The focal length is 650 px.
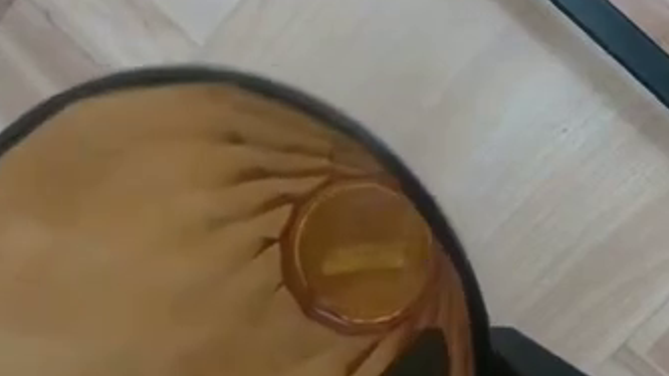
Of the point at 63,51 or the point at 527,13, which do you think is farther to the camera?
the point at 63,51

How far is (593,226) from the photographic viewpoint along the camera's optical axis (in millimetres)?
232

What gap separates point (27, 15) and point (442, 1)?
0.328 meters

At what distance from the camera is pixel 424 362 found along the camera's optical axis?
88 millimetres

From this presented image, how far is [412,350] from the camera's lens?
0.092 meters

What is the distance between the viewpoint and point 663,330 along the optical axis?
35.8cm

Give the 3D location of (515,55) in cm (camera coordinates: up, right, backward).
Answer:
(4.9, 6.7, -24.0)

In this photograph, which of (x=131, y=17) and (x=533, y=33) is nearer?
(x=533, y=33)

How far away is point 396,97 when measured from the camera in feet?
0.825

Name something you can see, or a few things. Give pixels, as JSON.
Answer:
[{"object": "amber tumbler", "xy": [189, 298]}]

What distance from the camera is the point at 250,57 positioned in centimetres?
26.6

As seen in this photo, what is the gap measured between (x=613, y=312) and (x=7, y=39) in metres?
0.424

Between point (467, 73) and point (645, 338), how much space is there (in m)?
0.219

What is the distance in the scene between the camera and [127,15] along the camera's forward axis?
446 mm

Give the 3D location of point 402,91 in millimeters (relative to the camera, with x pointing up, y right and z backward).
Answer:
(36, 27, -251)

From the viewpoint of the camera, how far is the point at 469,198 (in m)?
0.244

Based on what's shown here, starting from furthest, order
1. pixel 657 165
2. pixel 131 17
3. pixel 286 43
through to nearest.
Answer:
pixel 131 17 → pixel 286 43 → pixel 657 165

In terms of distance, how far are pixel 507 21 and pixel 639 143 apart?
66 mm
